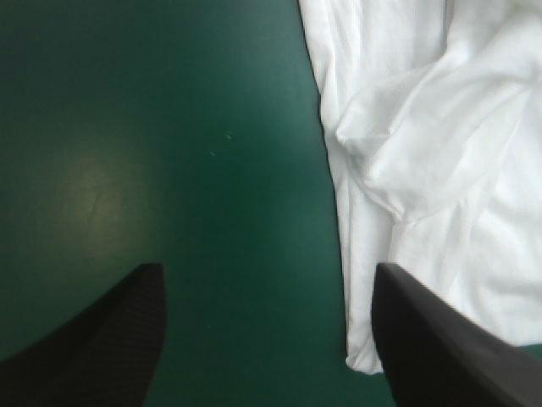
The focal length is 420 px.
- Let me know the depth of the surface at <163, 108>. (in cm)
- Roughly 23.6 centimetres from the viewpoint.
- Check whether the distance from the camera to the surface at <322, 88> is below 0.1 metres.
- No
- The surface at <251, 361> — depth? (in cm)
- Close to 26.1 centimetres.
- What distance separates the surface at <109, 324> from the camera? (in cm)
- That's 8.4 centimetres.
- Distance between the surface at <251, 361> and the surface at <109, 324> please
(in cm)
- Best guess: 19.7 centimetres.
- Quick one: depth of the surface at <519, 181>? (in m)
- Its depth is about 0.239 metres.
